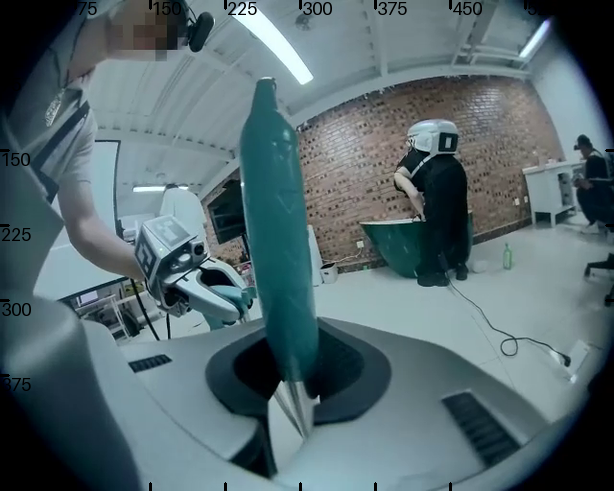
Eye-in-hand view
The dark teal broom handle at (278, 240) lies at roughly 0.06 m from the camera.
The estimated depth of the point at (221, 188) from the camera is 2.88 m.
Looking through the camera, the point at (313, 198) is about 2.05 m away.
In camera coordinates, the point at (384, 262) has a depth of 1.79 m.
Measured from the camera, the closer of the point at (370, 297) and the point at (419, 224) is the point at (419, 224).
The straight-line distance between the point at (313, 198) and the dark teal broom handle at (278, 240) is 2.09 m.
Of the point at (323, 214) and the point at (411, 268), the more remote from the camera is the point at (323, 214).
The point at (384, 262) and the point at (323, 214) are 1.07 m apart.
